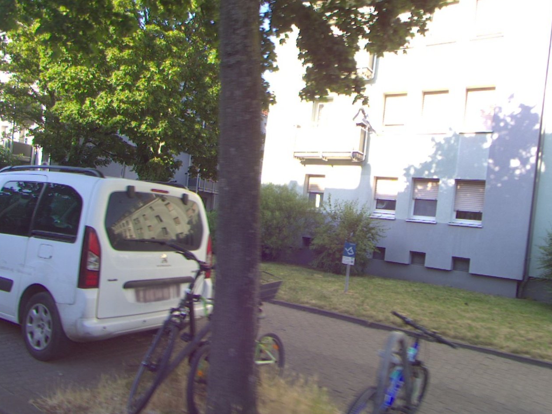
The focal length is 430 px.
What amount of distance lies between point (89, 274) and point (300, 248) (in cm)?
1231

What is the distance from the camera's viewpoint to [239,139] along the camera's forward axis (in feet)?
9.82

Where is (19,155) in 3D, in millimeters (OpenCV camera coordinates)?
(-15388, -2940, 28022)

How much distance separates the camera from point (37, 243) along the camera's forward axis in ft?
14.4

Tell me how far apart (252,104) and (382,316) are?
5278mm

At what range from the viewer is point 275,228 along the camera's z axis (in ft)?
44.4

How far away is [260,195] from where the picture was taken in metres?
3.07

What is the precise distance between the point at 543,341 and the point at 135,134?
15.1 m

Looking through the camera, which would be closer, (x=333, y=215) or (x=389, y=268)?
(x=389, y=268)

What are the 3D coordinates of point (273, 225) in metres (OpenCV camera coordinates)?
(-0.07, 0.54, 13.06)

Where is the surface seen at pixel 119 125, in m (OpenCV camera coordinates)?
(-5.65, -2.85, 16.64)

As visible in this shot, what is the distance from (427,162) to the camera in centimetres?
1345

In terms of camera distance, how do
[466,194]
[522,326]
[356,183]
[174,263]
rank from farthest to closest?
1. [356,183]
2. [466,194]
3. [522,326]
4. [174,263]

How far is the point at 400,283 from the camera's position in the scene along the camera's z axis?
467 inches

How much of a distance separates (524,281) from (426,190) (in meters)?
3.92

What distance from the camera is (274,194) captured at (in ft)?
47.9

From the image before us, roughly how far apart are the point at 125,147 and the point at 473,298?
22.8 meters

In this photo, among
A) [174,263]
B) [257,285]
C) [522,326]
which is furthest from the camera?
[522,326]

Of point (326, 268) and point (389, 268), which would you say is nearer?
point (326, 268)

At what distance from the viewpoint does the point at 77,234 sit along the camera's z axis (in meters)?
4.03

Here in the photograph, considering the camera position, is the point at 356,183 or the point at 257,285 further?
the point at 356,183

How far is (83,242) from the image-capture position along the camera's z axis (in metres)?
4.09

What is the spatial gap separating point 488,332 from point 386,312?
174 cm
